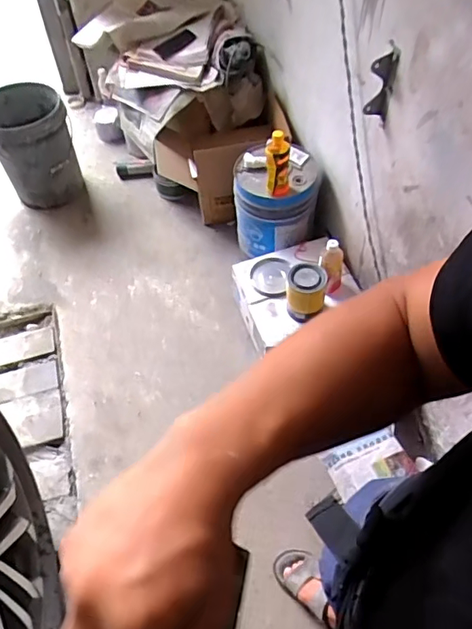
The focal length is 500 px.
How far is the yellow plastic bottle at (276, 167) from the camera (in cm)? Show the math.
Opposite edges: (277, 129), (277, 197)
Actual span ~ 19.0 cm
Span in the image = 197 - 129 = 68 px
Distance = focal length * actual span / span in the image = 500 * 19.0 / 68 = 139.7 cm
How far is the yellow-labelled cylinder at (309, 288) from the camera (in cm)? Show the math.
Opposite edges: (305, 262), (305, 321)
Actual span ~ 16.3 cm
Span in the image = 321 - 262 = 59 px
Distance = focal length * actual span / span in the image = 500 * 16.3 / 59 = 138.1 cm
